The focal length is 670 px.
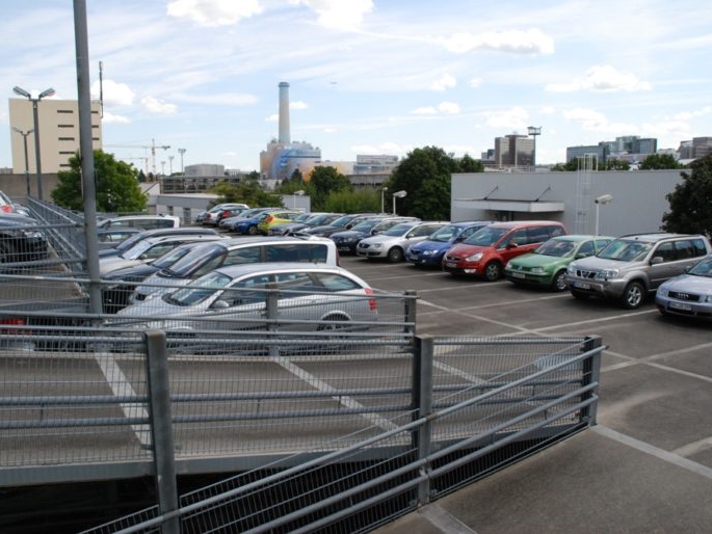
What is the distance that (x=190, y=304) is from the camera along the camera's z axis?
9096 millimetres

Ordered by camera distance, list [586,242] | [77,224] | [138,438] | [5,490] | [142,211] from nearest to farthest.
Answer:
[138,438], [5,490], [77,224], [586,242], [142,211]

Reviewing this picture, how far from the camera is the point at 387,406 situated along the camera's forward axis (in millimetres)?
5723

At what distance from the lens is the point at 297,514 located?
4.73m

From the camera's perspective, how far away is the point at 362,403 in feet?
19.1

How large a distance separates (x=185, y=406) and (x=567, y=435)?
4.10 metres

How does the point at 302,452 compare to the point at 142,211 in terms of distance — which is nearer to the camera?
the point at 302,452

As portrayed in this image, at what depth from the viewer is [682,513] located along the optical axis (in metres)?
5.47

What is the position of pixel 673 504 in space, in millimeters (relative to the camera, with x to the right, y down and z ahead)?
(2643, 1981, 5617)

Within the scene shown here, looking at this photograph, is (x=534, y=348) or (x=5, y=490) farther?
(x=534, y=348)

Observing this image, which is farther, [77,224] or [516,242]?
[516,242]

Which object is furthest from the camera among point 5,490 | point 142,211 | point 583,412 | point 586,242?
point 142,211

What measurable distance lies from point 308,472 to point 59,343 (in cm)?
214

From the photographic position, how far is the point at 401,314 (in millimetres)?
9346

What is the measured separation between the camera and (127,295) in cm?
1015

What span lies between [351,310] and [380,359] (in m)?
3.05

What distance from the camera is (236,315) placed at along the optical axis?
847 cm

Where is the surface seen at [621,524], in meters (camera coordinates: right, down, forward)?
(2.09, 2.03, 5.31)

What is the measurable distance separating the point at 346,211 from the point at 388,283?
45.7m

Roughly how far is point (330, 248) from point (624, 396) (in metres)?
6.71

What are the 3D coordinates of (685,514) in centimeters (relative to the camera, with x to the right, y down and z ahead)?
(267, 201, 545)

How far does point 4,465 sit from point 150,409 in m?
1.07

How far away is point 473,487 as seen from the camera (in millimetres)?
5957
